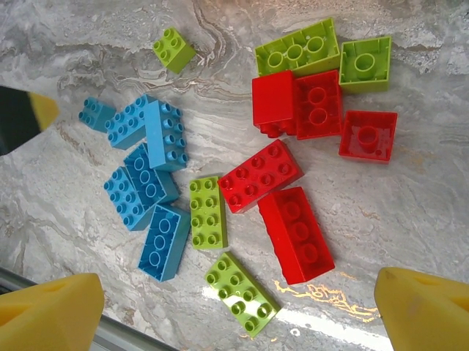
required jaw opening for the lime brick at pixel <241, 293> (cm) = 3.3
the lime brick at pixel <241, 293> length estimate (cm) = 6.3
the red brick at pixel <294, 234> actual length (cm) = 6.3
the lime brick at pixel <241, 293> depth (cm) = 23.2
